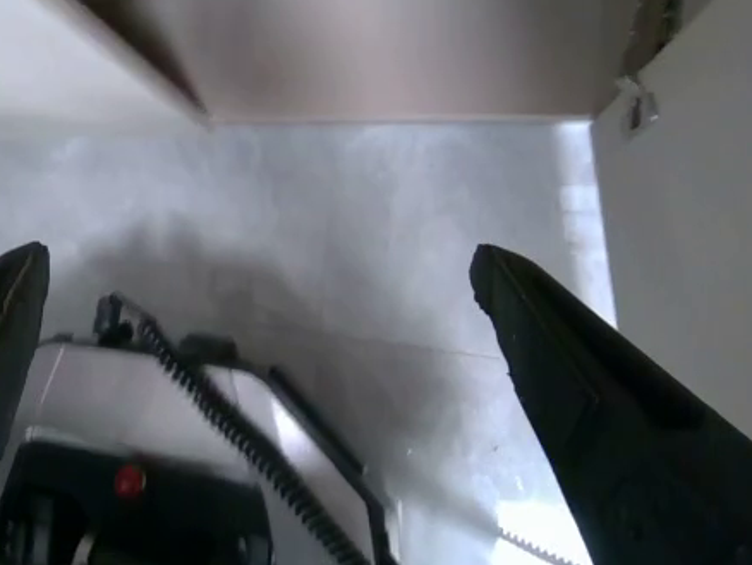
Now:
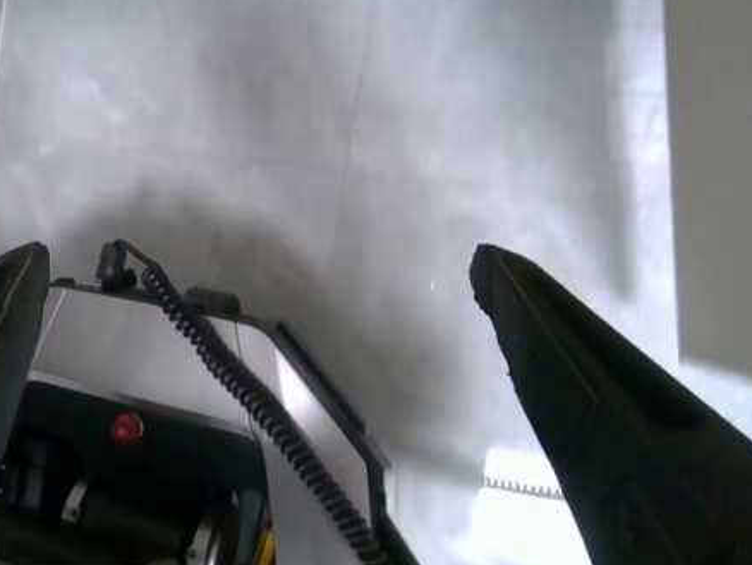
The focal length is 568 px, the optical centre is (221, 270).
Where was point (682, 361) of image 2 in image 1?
out of view
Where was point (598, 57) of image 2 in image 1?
hidden
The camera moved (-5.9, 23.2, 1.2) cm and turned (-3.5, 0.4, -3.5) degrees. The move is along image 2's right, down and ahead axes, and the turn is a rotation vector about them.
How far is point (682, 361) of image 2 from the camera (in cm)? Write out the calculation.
Same point in image 1: out of view, so can't triangulate
Estimated depth ≈ 56.8 cm
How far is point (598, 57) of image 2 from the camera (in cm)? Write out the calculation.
Same point in image 1: hidden, so can't triangulate
Estimated depth ≈ 58.0 cm
